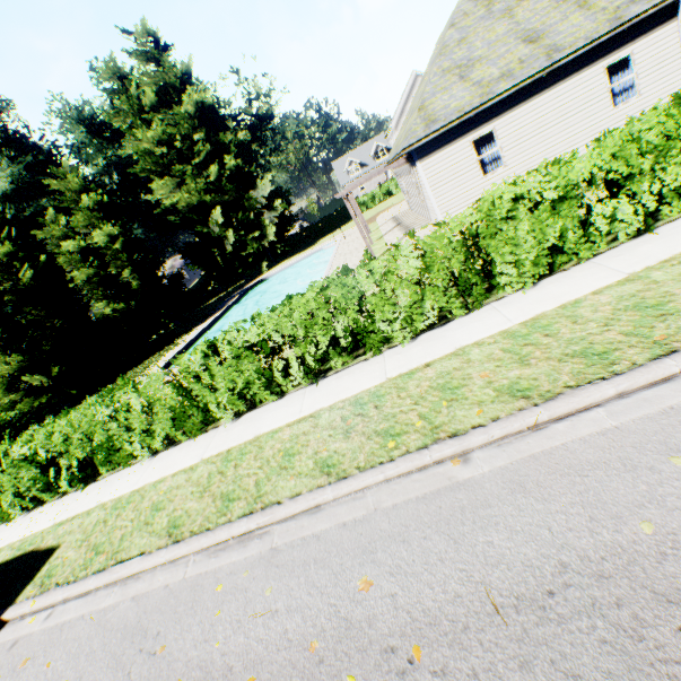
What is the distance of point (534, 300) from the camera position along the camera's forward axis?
6.01 meters

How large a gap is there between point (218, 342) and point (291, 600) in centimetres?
553

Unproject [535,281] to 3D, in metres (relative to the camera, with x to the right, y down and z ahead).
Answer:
(3.48, -1.05, 6.32)

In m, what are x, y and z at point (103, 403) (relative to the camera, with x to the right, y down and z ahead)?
(-5.47, 1.45, 8.51)

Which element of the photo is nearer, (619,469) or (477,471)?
(619,469)

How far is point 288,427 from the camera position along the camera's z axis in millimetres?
6504

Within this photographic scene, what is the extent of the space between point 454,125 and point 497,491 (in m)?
13.8

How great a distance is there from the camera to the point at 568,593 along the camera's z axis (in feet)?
8.41

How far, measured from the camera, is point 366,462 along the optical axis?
183 inches

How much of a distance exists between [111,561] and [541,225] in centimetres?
874

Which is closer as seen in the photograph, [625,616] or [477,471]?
[625,616]

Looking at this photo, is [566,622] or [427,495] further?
[427,495]

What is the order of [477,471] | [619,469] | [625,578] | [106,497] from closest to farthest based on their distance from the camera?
1. [625,578]
2. [619,469]
3. [477,471]
4. [106,497]

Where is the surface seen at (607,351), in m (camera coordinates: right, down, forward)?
(3.14, 0.13, 4.19)

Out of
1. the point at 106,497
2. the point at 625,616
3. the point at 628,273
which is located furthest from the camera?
the point at 106,497

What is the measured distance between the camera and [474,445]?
4.10 m

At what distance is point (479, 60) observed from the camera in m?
13.9

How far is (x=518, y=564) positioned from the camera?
2.89 m

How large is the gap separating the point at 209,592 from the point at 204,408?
4.50 metres

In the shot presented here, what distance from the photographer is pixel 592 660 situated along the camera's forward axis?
2227mm

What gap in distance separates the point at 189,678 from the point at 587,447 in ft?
14.3

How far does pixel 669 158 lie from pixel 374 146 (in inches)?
2411

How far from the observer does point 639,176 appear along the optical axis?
19.3ft
